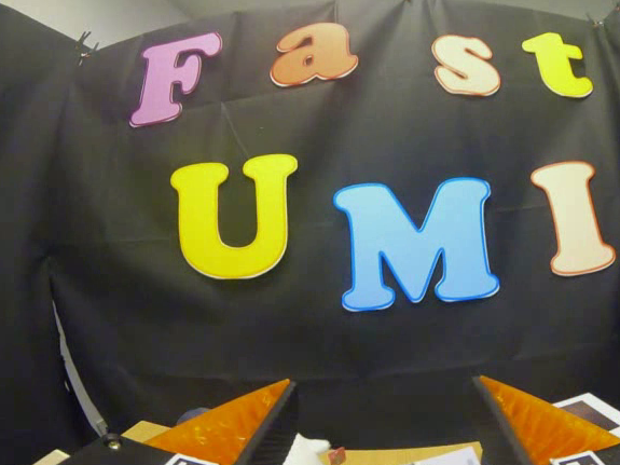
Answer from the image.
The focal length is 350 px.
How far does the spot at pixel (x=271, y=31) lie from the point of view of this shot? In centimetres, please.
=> Maybe 100.3 centimetres.
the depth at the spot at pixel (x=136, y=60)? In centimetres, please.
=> Its depth is about 106.4 centimetres.
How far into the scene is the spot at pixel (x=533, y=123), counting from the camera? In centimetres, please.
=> Close to 73.7 centimetres.
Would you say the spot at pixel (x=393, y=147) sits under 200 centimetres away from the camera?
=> Yep
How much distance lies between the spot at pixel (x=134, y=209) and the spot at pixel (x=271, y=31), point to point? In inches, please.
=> Roughly 30.2 inches in a straight line.
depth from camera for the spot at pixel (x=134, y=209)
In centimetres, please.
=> Somewhere near 92.8 centimetres.
